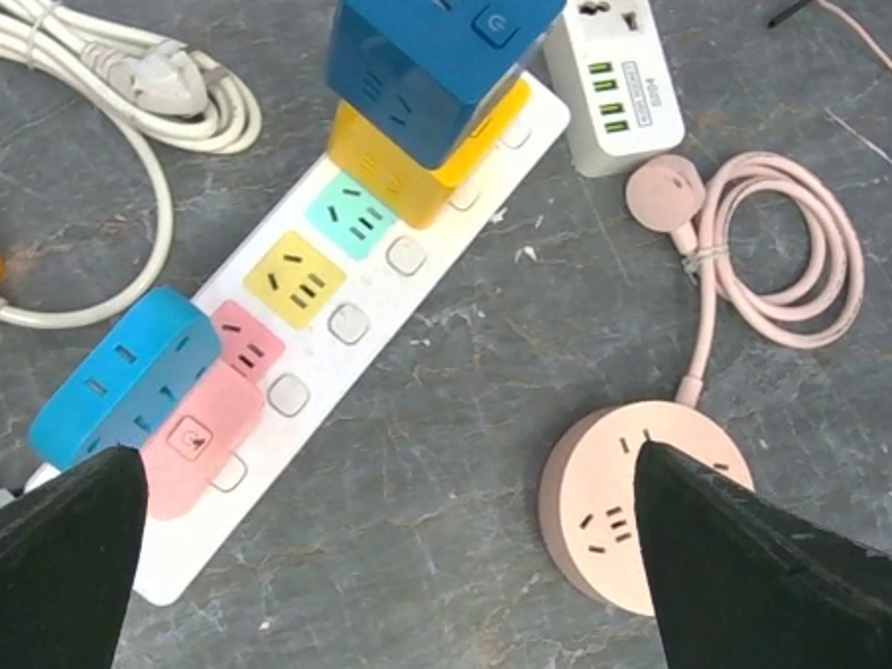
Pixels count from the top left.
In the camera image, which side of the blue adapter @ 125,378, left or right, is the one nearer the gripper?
right
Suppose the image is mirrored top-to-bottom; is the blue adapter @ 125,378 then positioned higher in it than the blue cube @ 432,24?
yes
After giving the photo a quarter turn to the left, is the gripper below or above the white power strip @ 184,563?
above
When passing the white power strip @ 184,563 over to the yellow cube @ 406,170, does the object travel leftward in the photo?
no
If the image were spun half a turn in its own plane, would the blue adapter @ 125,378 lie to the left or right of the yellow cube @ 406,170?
right
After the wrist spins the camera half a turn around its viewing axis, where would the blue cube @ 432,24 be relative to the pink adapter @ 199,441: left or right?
left
